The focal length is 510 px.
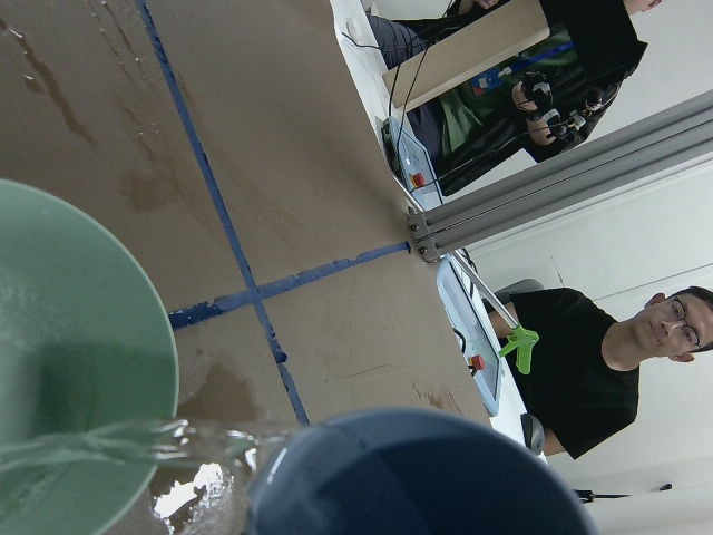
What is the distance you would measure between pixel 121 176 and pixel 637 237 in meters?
2.473

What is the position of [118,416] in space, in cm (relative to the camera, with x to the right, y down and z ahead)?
(-9.2, 5.8, 19.8)

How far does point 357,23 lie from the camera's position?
1264 millimetres

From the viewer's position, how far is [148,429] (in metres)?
0.195

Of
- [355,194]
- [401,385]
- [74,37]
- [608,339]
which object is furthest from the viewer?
[608,339]

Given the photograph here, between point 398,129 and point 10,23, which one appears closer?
point 10,23

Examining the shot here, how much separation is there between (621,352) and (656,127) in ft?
3.569

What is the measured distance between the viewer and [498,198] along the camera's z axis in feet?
2.090

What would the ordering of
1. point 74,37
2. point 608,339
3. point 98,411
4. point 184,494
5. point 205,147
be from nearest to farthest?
point 98,411 < point 184,494 < point 74,37 < point 205,147 < point 608,339

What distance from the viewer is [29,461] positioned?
0.599ft

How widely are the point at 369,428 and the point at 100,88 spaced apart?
0.234m

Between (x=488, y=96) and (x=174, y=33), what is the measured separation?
1.275 meters

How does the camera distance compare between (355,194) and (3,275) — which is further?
(355,194)

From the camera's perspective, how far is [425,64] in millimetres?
1269

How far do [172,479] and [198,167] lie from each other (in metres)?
0.193

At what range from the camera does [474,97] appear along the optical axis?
149.0cm

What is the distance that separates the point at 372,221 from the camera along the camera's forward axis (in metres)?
0.583

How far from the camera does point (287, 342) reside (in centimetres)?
35.8

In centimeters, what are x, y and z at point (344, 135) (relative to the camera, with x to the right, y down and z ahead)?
(-1.5, -15.2, 60.2)

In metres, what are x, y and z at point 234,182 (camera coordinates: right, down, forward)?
(-0.089, -0.060, 0.370)

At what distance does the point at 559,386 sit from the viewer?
1.490m

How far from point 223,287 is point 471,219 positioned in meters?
0.410

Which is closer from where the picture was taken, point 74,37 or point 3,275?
point 3,275
